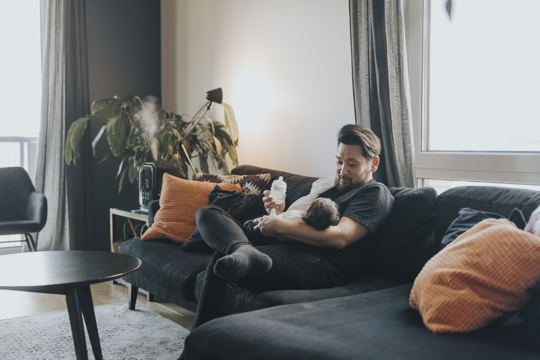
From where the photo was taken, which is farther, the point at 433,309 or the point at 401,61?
the point at 401,61

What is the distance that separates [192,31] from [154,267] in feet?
8.88

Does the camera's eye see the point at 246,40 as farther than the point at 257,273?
Yes

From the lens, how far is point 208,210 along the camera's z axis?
181 centimetres

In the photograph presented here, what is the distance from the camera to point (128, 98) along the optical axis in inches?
133

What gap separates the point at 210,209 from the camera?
5.97 feet

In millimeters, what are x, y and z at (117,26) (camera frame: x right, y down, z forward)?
(-1474, -1484, 4207)

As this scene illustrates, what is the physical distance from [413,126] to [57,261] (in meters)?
1.88

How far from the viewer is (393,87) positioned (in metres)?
2.21

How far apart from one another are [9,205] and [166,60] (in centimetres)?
202

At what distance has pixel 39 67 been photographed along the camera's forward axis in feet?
13.1

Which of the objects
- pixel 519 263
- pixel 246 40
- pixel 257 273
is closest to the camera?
pixel 519 263

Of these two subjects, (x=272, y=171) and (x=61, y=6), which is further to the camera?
(x=61, y=6)

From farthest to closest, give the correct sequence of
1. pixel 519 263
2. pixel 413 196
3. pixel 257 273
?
1. pixel 413 196
2. pixel 257 273
3. pixel 519 263

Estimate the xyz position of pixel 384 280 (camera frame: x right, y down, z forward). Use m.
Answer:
(0.46, 0.40, 1.73)

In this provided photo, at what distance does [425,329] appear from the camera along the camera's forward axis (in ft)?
3.54

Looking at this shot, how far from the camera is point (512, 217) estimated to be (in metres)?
1.37

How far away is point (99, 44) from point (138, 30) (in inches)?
17.0

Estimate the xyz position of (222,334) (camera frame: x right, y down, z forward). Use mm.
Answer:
(-121, 393, 1102)

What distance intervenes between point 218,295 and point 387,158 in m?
1.21

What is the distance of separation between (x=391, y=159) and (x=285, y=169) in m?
1.10

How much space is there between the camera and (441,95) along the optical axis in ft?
7.57

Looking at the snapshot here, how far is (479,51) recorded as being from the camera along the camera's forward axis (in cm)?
212
